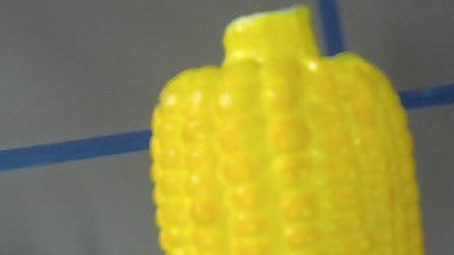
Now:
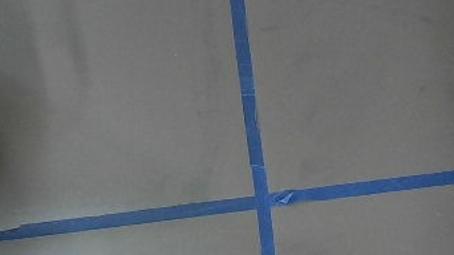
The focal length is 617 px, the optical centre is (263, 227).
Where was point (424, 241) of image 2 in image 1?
out of view
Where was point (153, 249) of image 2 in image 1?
out of view
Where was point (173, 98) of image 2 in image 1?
out of view
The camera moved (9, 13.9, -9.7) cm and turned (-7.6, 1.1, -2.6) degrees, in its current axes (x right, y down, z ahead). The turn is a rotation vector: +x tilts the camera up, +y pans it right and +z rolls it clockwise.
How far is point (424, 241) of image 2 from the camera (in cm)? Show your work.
Match in image 1: out of view, so can't triangulate
Estimated depth ≈ 45.7 cm
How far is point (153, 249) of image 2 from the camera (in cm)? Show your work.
Match in image 1: out of view, so can't triangulate
Estimated depth ≈ 44.7 cm
